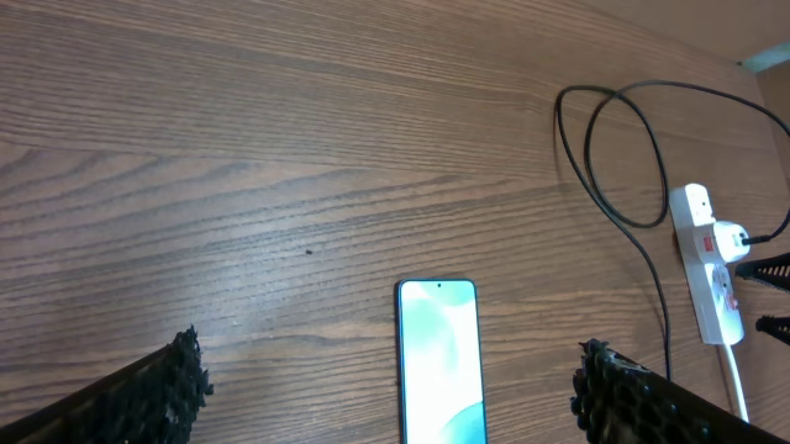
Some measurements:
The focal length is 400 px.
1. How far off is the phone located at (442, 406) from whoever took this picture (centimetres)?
31.1 centimeters
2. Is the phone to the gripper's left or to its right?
right
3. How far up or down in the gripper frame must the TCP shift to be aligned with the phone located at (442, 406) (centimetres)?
19.2 centimeters down
